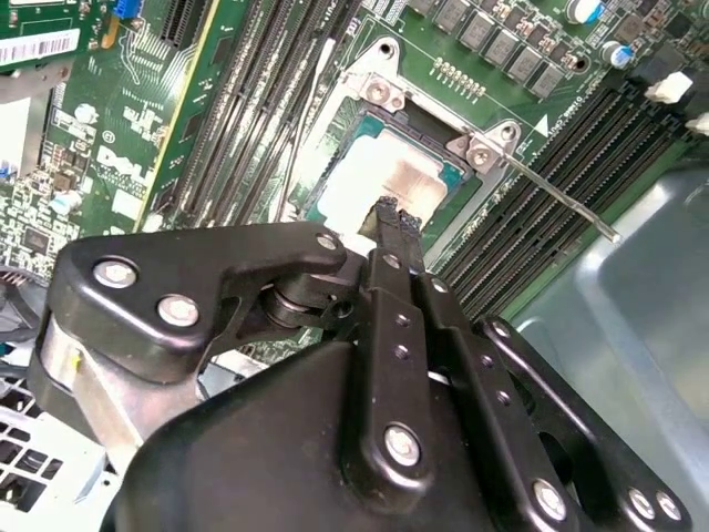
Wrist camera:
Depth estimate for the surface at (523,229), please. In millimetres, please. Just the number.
186
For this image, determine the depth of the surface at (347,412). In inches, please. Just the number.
2.8
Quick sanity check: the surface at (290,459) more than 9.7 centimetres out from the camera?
No
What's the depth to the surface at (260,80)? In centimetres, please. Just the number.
16.4
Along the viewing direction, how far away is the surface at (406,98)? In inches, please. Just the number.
6.5
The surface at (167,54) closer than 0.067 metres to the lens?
No
